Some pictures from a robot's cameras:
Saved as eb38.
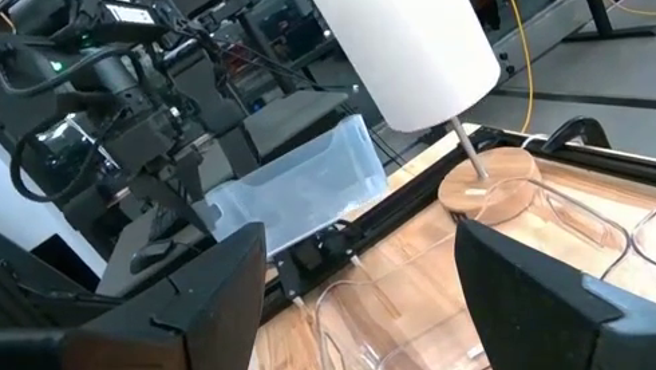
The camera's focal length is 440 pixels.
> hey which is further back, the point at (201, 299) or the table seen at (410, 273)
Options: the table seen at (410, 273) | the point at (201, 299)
the table seen at (410, 273)
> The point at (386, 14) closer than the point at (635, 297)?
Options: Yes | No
No
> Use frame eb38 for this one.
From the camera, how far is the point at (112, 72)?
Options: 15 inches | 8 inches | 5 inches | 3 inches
15 inches
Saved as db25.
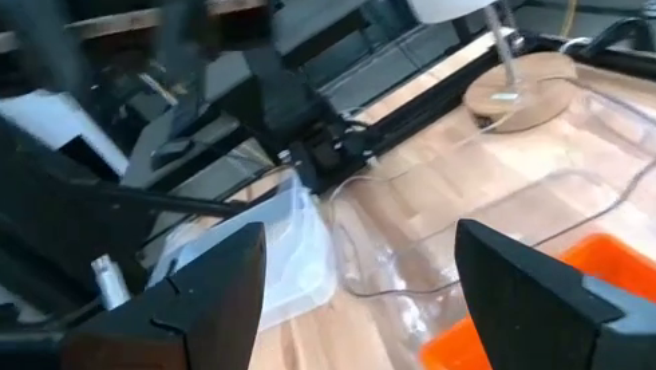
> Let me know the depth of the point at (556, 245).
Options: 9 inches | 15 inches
15 inches
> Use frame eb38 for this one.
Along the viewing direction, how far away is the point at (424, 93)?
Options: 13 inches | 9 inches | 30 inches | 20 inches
20 inches
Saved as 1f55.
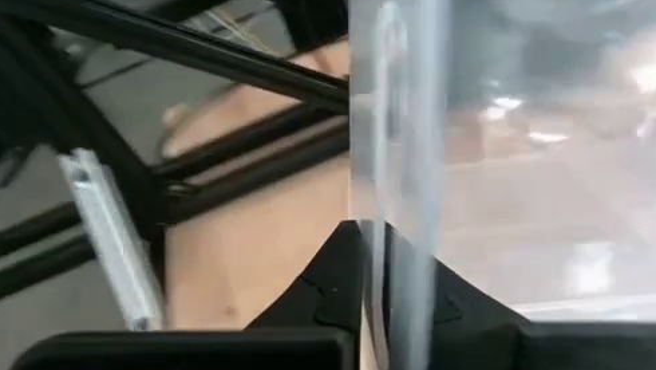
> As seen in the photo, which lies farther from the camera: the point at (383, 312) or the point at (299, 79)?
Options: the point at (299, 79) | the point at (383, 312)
the point at (299, 79)
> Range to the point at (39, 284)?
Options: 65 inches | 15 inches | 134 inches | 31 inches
15 inches
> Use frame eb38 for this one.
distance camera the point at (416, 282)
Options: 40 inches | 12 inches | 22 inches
22 inches
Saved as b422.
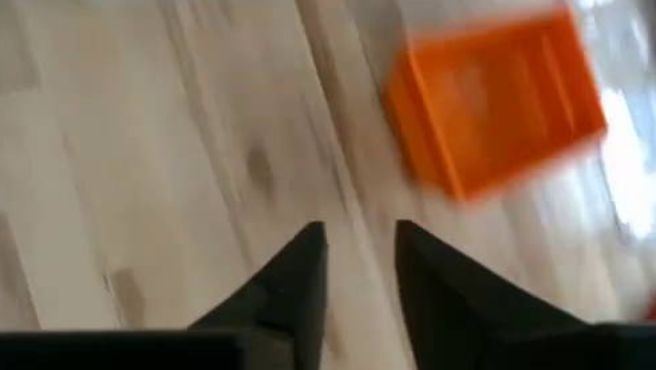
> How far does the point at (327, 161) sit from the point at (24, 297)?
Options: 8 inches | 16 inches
8 inches
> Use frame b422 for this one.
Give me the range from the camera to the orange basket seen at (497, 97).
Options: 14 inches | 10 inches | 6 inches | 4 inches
14 inches
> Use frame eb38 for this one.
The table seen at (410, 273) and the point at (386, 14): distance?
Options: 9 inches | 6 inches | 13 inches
13 inches
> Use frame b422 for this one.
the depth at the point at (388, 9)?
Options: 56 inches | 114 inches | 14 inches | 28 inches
14 inches
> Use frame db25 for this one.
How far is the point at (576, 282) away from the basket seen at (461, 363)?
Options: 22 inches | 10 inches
10 inches
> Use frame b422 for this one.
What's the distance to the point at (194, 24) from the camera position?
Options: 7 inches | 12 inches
12 inches
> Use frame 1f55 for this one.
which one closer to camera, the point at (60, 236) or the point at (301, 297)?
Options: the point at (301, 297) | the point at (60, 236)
the point at (301, 297)
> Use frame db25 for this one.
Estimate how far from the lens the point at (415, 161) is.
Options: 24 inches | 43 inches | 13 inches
24 inches
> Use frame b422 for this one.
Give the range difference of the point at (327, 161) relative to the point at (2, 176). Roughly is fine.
3 inches
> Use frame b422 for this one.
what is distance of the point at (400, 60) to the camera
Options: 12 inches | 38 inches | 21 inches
12 inches
